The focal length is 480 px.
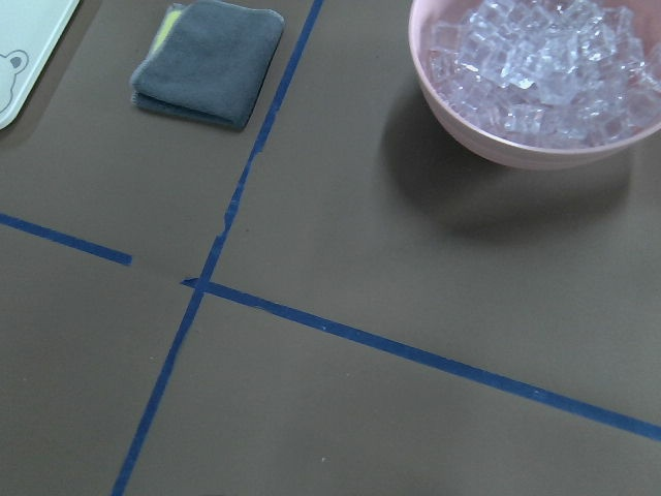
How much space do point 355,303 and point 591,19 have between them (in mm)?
280

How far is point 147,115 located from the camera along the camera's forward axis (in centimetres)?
46.6

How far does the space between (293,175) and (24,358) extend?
0.928ft

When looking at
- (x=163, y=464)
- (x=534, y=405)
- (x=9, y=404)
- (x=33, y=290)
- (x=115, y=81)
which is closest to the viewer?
(x=534, y=405)

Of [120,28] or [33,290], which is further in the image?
[120,28]

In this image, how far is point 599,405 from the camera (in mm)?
342

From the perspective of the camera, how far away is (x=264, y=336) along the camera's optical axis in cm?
38.9

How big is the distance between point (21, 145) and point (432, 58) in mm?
406

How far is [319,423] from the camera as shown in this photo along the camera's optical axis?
36.5 cm

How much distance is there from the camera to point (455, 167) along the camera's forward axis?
1.337ft

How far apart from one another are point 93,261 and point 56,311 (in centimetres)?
5.3

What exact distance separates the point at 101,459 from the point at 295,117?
1.089 ft

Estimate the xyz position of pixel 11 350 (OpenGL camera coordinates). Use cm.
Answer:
(-28.0, -9.1, -41.6)

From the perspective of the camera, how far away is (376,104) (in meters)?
0.435

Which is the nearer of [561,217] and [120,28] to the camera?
[561,217]

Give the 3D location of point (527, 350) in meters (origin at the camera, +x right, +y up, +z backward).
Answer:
(0.147, -0.079, -0.359)

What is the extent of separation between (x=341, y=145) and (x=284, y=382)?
21.0 centimetres

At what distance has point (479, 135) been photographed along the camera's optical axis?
1.046 ft

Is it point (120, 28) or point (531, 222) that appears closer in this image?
point (531, 222)

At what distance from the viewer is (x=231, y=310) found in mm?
399

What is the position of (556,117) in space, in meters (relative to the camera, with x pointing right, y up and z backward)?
(0.163, 0.094, -0.347)

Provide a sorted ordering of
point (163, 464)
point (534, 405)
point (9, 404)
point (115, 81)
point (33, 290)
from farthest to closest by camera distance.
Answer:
1. point (115, 81)
2. point (33, 290)
3. point (9, 404)
4. point (163, 464)
5. point (534, 405)

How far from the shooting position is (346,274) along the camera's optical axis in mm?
394
